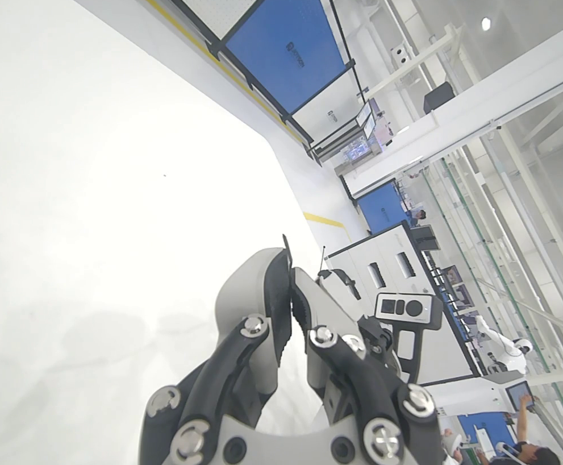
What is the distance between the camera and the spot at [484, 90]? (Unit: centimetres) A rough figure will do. 318cm
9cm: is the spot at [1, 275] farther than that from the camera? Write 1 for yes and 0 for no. 1
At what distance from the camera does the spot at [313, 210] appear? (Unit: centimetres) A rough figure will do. 270cm
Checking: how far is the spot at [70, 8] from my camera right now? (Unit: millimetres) 327mm
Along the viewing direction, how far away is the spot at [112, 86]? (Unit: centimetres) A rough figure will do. 32cm
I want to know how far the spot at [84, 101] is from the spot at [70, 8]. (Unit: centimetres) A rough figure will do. 14cm
